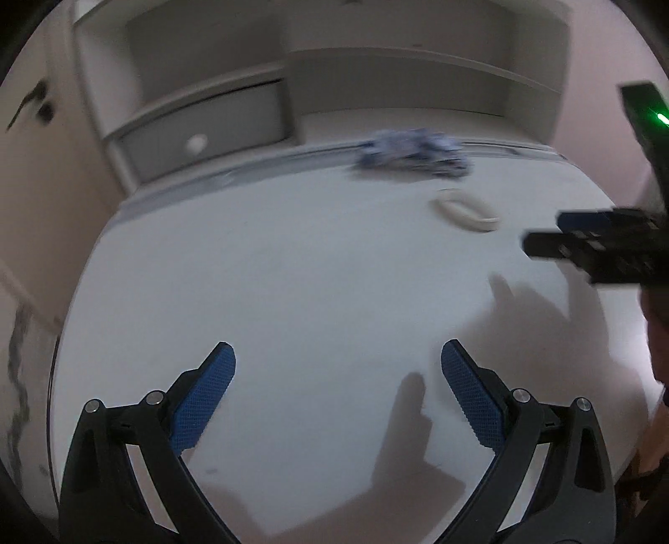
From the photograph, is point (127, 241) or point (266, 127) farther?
point (266, 127)

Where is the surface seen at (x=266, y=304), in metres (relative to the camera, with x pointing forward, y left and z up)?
(0.160, 0.044, -0.020)

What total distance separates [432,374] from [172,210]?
284 mm

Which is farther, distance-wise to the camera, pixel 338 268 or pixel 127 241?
pixel 127 241

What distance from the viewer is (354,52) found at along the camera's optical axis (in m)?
0.210

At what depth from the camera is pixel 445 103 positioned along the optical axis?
0.402m

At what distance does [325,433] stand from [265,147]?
0.317m

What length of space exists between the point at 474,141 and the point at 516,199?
5.68 inches

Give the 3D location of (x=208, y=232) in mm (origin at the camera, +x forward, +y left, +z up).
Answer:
(206, 113, 36)

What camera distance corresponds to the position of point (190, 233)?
207 millimetres

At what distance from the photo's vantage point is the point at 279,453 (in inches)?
4.10

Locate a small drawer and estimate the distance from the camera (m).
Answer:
(201,134), 0.257 m

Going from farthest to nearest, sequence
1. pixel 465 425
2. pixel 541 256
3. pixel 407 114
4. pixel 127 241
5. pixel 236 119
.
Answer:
1. pixel 407 114
2. pixel 236 119
3. pixel 127 241
4. pixel 541 256
5. pixel 465 425

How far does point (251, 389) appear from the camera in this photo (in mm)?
126

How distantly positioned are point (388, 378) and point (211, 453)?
107mm

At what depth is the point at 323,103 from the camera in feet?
1.232

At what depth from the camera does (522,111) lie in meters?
0.363

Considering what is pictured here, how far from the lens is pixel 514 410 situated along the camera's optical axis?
5.7 centimetres
